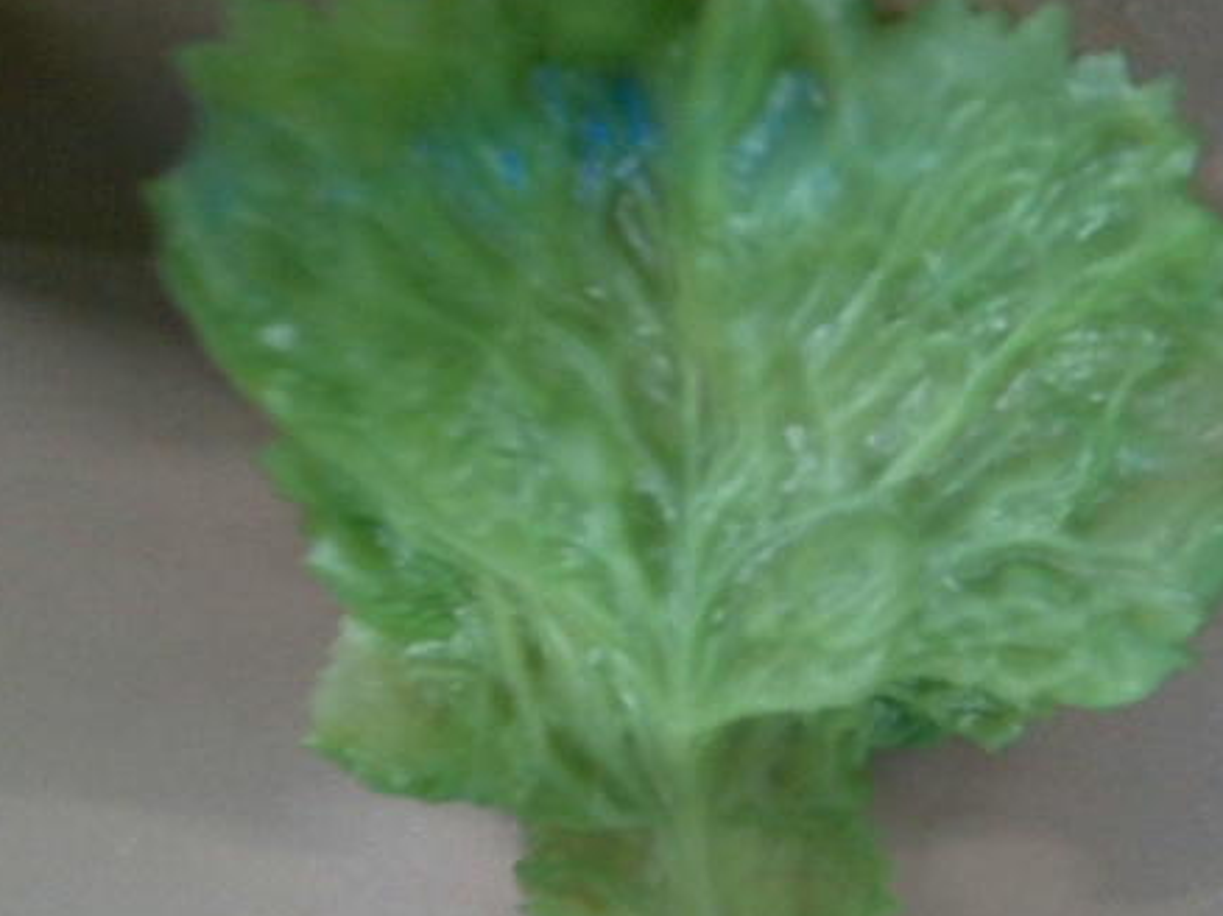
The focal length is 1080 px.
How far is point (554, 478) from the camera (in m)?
0.109
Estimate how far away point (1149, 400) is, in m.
0.110
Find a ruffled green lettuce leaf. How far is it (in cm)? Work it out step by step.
Location: (741, 456)
Endpoints: (197, 131), (1077, 708)
Size in the image = √((1077 - 197)² + (708 - 131)²) = 1052 px
Actual size ≈ 10.6 cm
Depth = focal length · actual size / size in the image = 1080 · 10.6 / 1052 = 10.9 cm
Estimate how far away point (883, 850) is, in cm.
17.6
